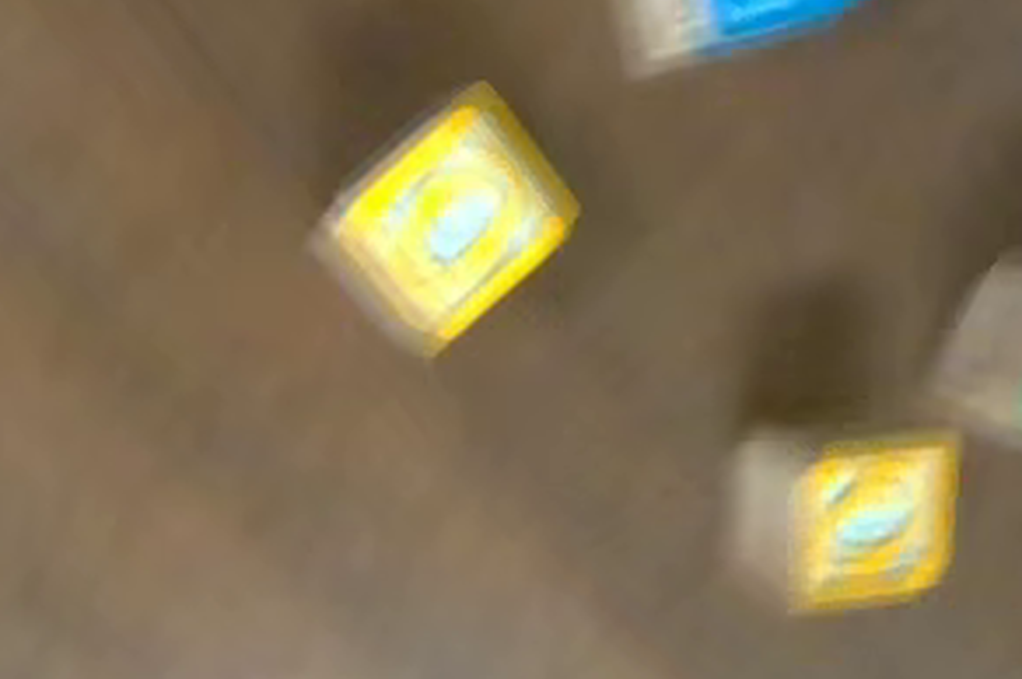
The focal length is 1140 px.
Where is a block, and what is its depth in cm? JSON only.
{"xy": [460, 211], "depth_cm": 20.3}
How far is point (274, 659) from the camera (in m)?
0.25
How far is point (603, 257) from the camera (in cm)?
24.0
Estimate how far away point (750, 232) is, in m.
0.24
